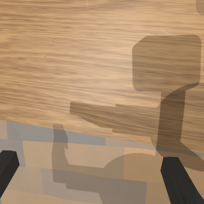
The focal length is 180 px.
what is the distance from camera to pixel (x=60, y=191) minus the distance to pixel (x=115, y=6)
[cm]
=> The additional distance from the camera to pixel (x=60, y=191), beyond pixel (x=115, y=6), is 5.7 cm.
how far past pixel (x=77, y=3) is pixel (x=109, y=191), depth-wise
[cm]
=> From the viewpoint, pixel (x=109, y=191) is farther than pixel (x=77, y=3) by approximately 3.9 cm.
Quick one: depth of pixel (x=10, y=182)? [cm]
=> The distance between the camera and pixel (x=10, y=182) comes out to 22.2 cm.
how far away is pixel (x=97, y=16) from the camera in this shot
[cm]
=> The z-distance from the camera to pixel (x=97, y=16) is 15.9 cm.
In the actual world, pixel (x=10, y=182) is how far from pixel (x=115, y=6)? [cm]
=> Going straight from pixel (x=10, y=182) to pixel (x=115, y=6) covers 22.7 cm.
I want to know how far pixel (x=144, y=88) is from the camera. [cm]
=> The z-distance from the camera to pixel (x=144, y=88) is 16.5 cm.
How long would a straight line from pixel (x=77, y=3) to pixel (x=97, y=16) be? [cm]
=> The distance separating pixel (x=77, y=3) and pixel (x=97, y=16) is roughly 2.1 cm.
